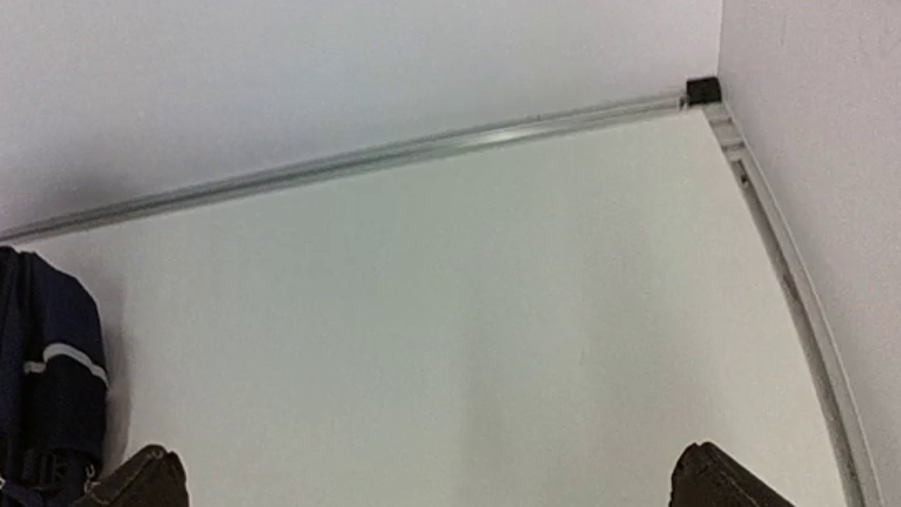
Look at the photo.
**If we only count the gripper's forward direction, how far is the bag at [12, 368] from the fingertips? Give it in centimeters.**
About 17.5 cm

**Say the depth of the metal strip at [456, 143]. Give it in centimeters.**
About 50.3 cm

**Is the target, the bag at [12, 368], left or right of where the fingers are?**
Left

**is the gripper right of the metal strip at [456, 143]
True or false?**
False

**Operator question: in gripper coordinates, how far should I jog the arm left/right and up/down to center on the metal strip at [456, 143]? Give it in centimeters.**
1.4 cm right, then 9.6 cm down

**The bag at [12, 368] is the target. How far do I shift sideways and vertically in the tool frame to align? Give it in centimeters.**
31.3 cm left, then 17.0 cm down

